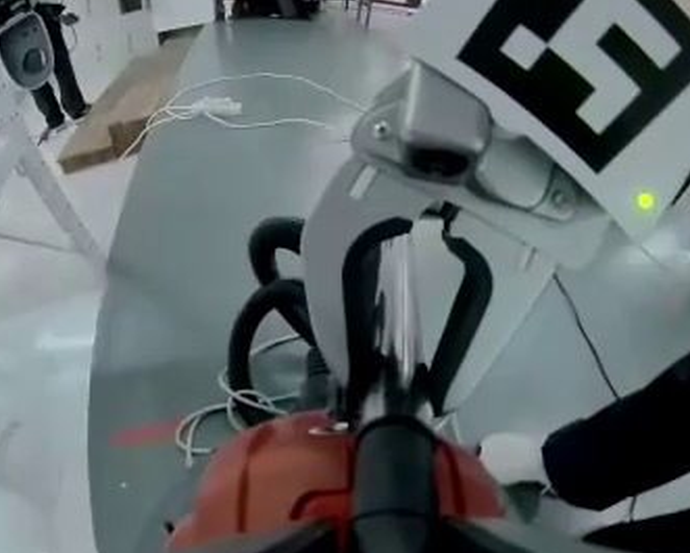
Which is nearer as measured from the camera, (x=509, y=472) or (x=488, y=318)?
(x=488, y=318)

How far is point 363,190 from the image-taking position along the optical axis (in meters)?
0.123

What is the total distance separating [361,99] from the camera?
1382 millimetres

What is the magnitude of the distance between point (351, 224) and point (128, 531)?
623 mm

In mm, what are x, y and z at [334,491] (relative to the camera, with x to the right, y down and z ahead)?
(-7, 91, 113)

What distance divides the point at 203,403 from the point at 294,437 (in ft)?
1.525

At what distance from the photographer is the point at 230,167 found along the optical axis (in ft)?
3.184

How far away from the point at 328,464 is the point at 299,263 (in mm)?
640

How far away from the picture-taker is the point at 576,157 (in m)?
0.077

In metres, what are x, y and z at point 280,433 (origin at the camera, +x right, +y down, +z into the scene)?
(-0.040, 0.089, 0.166)

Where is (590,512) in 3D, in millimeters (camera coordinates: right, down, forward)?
(534, 482, 426)

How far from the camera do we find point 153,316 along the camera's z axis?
0.638 meters

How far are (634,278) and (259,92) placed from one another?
5.454 ft

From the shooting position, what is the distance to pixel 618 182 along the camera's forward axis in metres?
0.074

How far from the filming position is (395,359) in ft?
0.475

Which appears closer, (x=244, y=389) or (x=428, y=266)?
(x=244, y=389)

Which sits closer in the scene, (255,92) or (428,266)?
(428,266)

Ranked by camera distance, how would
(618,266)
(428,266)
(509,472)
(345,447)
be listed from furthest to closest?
(618,266) → (428,266) → (509,472) → (345,447)

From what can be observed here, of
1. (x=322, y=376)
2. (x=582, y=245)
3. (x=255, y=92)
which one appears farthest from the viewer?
(x=255, y=92)

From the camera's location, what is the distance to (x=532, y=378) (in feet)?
2.024

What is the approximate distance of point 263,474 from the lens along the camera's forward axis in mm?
122

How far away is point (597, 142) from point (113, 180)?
183.8cm

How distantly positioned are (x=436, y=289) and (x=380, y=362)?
63.3cm
